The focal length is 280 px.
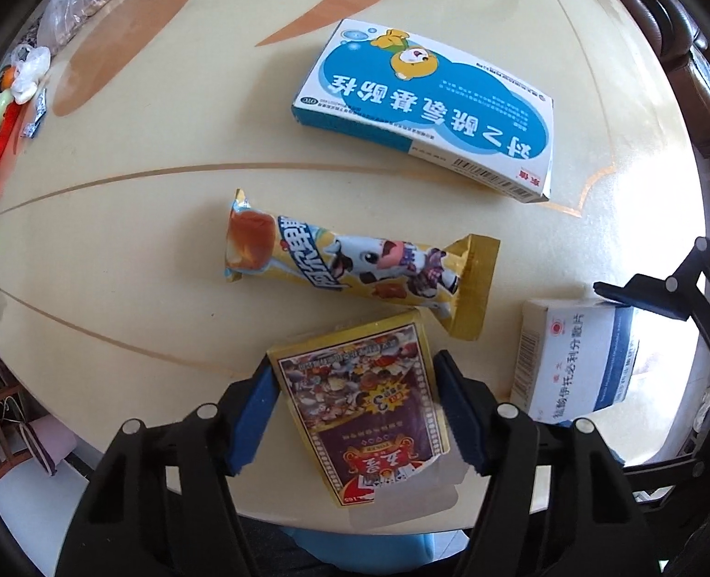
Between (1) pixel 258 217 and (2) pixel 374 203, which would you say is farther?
(2) pixel 374 203

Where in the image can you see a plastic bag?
[19,91]

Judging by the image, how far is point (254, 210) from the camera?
99 mm

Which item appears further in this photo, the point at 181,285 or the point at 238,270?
the point at 181,285

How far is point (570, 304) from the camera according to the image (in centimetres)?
10.2

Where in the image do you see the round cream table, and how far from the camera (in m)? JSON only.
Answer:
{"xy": [129, 248], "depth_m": 0.121}

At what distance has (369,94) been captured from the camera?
93 mm

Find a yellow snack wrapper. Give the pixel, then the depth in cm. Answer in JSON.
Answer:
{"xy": [360, 276], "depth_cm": 9.4}

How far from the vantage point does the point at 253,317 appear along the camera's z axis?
0.123m

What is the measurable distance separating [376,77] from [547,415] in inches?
6.68

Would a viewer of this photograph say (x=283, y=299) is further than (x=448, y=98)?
Yes

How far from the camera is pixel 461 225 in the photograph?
118 mm

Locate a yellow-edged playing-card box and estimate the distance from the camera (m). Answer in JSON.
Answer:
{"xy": [360, 409], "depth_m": 0.101}

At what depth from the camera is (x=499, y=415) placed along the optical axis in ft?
0.231

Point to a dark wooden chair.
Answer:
[701, 59]

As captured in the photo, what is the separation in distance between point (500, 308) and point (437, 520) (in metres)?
0.144

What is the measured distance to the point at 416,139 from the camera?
9.5cm

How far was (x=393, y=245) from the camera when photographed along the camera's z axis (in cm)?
9.0

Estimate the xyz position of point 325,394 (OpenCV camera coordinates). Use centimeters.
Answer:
(-1.1, 4.0, 10.1)

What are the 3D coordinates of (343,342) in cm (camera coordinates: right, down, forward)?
(-0.4, 1.9, 10.0)

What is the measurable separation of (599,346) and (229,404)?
163mm

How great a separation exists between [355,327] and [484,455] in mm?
61
